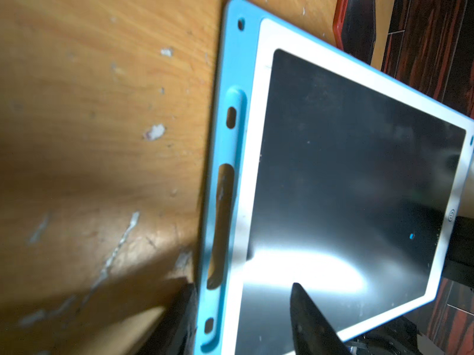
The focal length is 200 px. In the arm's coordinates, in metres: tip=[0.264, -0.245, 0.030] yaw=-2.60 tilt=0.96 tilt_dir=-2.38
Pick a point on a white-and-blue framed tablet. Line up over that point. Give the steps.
White-and-blue framed tablet: at (347, 153)
Where the gripper would land: (227, 285)
Offset right in the picture ≈ 0.081 m
Offset up in the picture ≈ 0.054 m
Picture right, in the arm's axes = (cos(yaw), sin(yaw)) = (cos(-2.60), sin(-2.60)) = (-0.857, -0.516)
Picture up, in the arm's axes = (-sin(yaw), cos(yaw)) = (0.516, -0.857)
Move = offset right * picture right + offset up * picture up = 0.081 * (-0.857, -0.516) + 0.054 * (0.516, -0.857) = (-0.042, -0.088) m
Target = tip + move = (0.264, -0.245) + (-0.042, -0.088) = (0.222, -0.333) m
Distance to move = sqrt((-0.042)^2 + (-0.088)^2) = 0.098 m
Lined up before the move (within 0.02 m)? 0.098 >= 0.02, so no
